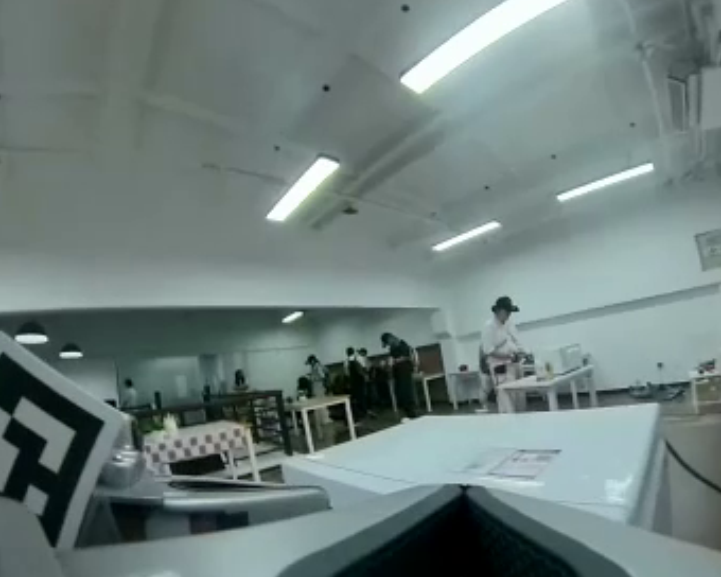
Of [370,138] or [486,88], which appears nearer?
[486,88]

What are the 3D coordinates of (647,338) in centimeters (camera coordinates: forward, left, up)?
(328.6, -400.0, -62.3)

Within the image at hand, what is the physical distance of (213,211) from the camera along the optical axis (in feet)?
14.808

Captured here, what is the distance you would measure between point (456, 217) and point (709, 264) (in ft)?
12.700

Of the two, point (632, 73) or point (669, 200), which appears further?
point (669, 200)

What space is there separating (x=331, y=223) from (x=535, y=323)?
3.709 metres

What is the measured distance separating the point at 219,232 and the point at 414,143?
279.1cm

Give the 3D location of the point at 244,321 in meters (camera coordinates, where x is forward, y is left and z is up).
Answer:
(6.243, 2.184, -0.579)

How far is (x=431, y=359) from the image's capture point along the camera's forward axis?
5957 mm

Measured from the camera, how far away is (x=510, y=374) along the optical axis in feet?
9.437

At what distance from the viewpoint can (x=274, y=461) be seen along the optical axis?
4004 millimetres

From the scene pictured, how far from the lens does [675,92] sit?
1.590 m

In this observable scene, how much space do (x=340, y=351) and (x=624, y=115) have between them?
19.533ft

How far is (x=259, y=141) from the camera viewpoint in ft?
11.645

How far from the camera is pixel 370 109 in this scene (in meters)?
3.139

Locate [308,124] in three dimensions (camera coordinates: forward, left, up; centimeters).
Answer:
(335.2, 60.0, 169.4)

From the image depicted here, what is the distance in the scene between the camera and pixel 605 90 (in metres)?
2.302

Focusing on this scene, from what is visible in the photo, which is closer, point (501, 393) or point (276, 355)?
point (501, 393)

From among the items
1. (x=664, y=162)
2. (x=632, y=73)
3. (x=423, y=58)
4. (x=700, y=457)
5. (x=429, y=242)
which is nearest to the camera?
(x=700, y=457)

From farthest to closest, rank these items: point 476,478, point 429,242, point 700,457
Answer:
1. point 429,242
2. point 700,457
3. point 476,478

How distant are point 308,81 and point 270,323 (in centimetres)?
452.2

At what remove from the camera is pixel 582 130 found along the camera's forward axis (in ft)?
9.568

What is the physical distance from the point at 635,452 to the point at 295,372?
647.1 cm
